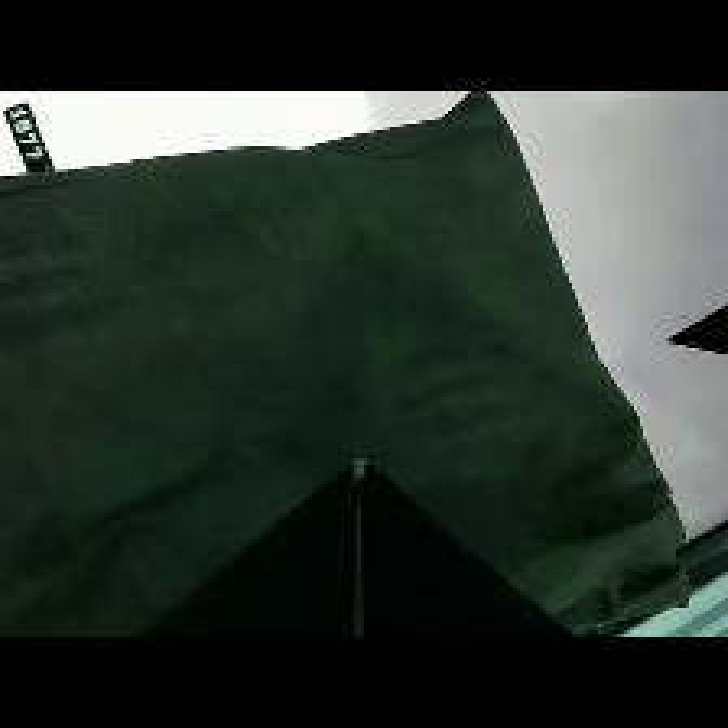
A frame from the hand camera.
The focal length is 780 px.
Does the camera see point [687, 294] at a greater distance than point [251, 316]?
yes
Identify the one closer to the camera: point [515, 281] or point [232, 372].
point [232, 372]
How far off is point [212, 281] from whoever took this picture (millimeters)?
376
Estimate depth: point [518, 385]. In millimeters, please.
427
what depth is point [537, 339] at
In millimeters, please.
437
